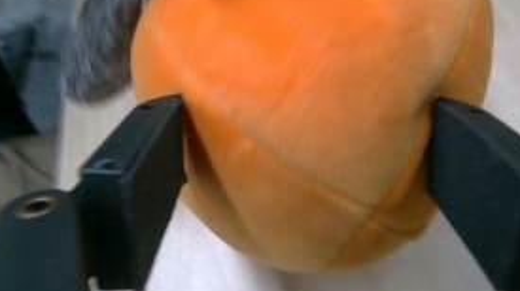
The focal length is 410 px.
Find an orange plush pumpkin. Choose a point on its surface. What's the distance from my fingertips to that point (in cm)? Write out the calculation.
Where the fingertips would meet: pixel (297, 116), depth ≈ 11.2 cm
Orange plush pumpkin: pixel (311, 40), depth ≈ 8.3 cm
Forward = object depth − fingertip depth = 8.3 − 11.2 = -2.9 cm
Right of the fingertips ≈ 0.1 cm
Down from the fingertips ≈ -1.7 cm
Total distance = √(forward² + right² + down²) = √((-2.9)² + 0.1² + (-1.7)²) = 3.4 cm
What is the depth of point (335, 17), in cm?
8.4
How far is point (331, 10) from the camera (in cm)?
8.5
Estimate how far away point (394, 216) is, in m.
0.09
